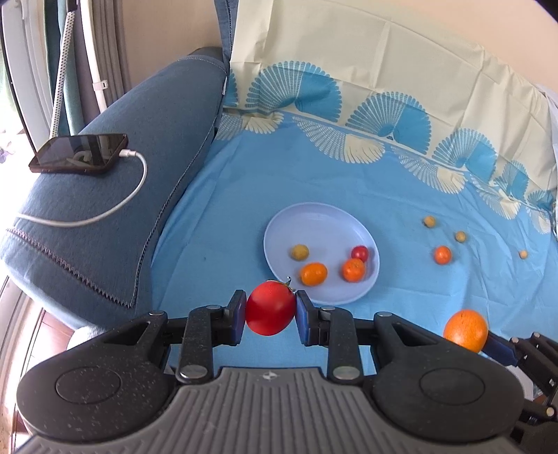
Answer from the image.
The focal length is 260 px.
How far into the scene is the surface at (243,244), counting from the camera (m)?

0.420

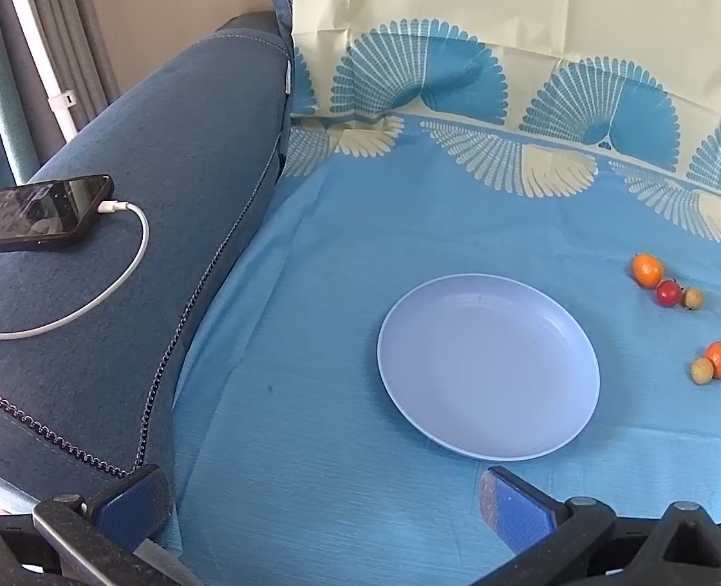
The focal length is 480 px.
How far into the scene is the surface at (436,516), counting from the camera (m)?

0.317

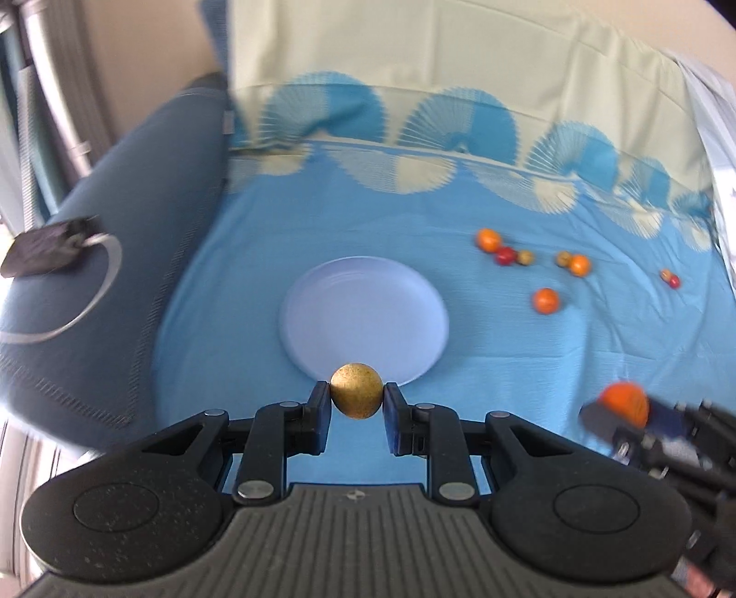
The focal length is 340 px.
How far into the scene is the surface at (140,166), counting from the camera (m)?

0.385

